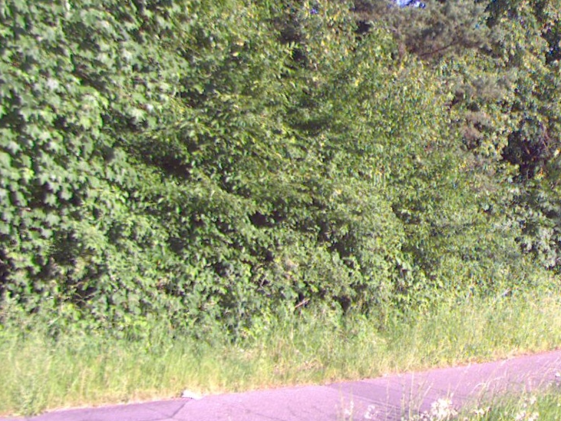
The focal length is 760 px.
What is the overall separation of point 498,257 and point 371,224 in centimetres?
530

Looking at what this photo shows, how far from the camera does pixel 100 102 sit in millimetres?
9799

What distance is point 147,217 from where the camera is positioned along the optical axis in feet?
31.6

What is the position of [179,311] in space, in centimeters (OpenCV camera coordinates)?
(-125, 124, 989)

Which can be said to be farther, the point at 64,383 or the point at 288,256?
the point at 288,256

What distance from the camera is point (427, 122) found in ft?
45.4

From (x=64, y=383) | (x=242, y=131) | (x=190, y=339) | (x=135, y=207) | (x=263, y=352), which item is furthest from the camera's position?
(x=242, y=131)

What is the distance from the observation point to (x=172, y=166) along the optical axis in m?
10.6

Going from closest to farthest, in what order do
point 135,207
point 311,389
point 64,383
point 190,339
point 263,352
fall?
point 64,383 < point 311,389 < point 263,352 < point 190,339 < point 135,207

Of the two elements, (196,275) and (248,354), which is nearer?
(248,354)

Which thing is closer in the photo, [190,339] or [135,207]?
[190,339]

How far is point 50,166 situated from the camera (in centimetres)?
862

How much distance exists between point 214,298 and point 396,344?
248 cm

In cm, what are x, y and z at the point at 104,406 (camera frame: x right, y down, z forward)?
(-151, 166, 686)

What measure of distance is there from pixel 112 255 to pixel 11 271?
4.13 ft

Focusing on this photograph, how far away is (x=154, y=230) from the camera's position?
9.44m

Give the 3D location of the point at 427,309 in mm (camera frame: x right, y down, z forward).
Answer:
(2347, 1505, 11924)

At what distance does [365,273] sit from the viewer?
36.0ft

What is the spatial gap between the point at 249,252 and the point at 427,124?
500cm

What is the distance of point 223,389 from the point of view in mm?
7794

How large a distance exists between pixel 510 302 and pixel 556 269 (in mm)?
2885

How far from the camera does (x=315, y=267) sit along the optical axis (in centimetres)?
1047

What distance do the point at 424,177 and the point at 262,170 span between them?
4.12m
